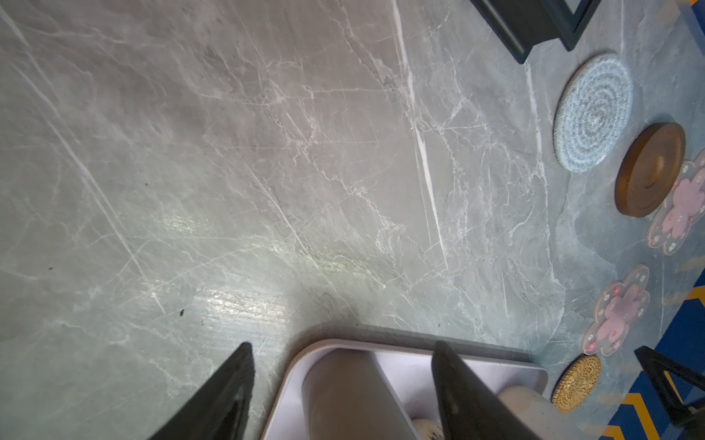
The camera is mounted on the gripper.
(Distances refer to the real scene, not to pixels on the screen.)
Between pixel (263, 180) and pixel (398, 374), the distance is 22.8 cm.
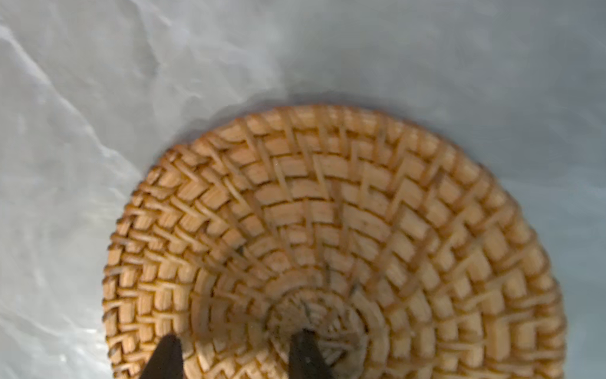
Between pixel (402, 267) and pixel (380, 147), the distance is 2.5 cm.
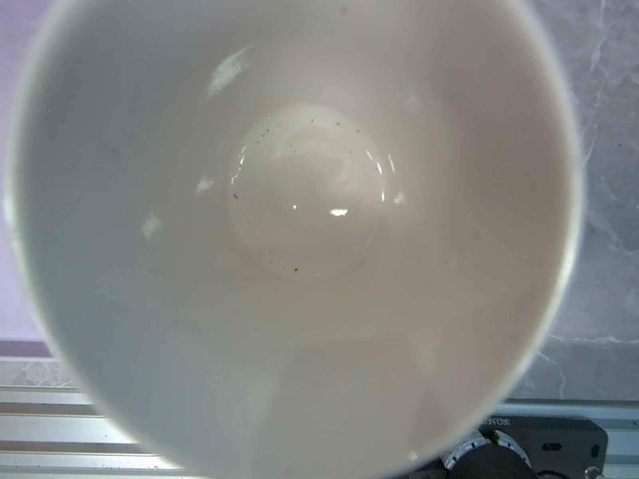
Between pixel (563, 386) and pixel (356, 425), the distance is 25.0 cm.
